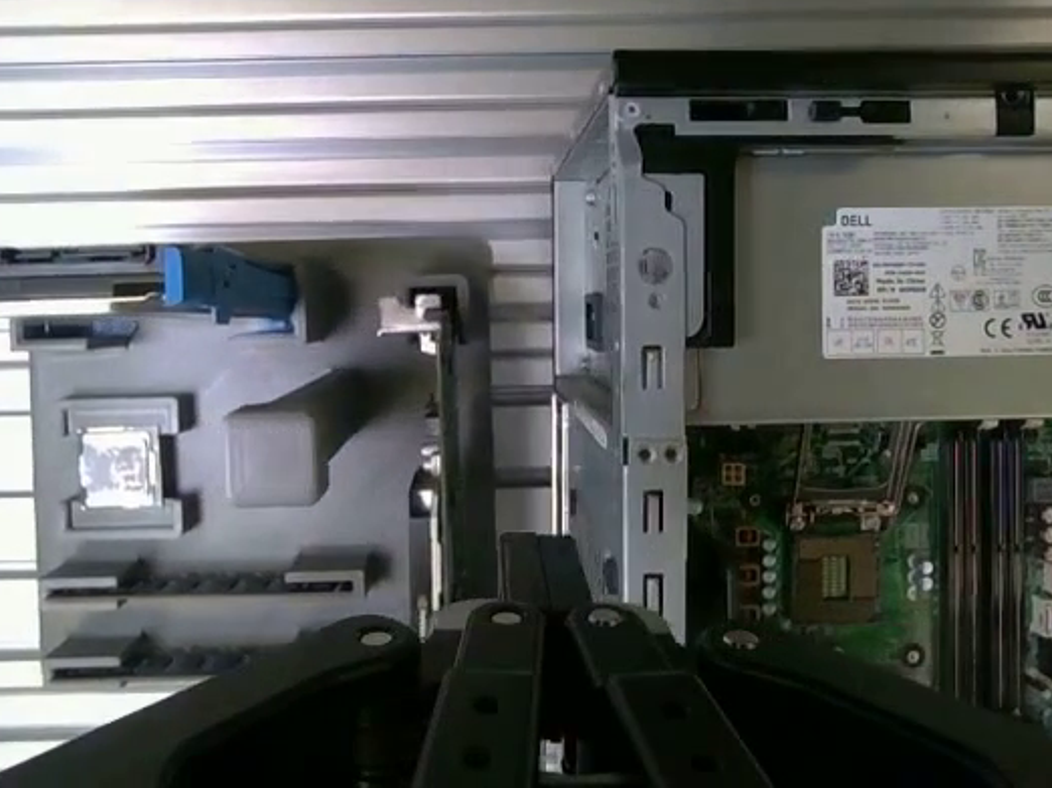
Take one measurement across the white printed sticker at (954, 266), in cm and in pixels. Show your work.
Actual size ≈ 4.2 cm
Endpoints: (954, 208), (956, 355)
Size in the image = √((956 - 954)² + (355 - 208)²) = 147 px
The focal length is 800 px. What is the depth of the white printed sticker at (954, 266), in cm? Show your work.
Depth = focal length · actual size / size in the image = 800 · 4.2 / 147 = 22.9 cm
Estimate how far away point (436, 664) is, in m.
0.11
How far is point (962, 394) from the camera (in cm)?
22.5
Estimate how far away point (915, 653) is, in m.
0.37
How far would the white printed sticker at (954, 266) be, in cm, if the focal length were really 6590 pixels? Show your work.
Depth = focal length · actual size / size in the image = 6590 · 4.2 / 147 = 188.3 cm
